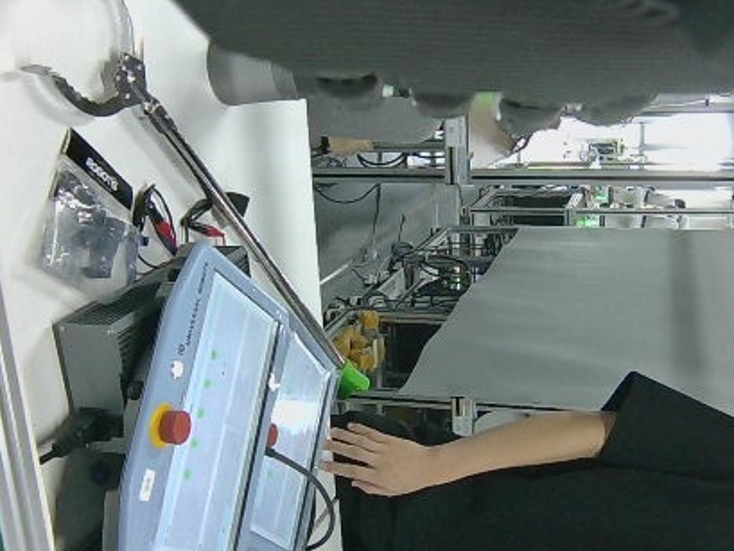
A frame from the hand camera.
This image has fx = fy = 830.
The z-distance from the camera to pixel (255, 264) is 1.06 m.
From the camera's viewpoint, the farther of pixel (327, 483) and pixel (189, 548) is pixel (327, 483).
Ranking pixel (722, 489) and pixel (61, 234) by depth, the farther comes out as pixel (722, 489).
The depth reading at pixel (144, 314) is 0.78 m.
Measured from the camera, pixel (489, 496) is 1.26 m away.
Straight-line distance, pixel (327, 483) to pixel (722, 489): 0.59 m.
